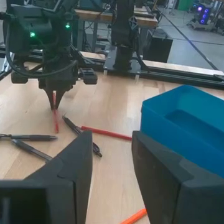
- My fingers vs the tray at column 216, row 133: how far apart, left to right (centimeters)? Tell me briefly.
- For the tray at column 216, row 133: 27.7cm right.
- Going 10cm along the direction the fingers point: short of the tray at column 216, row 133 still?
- yes
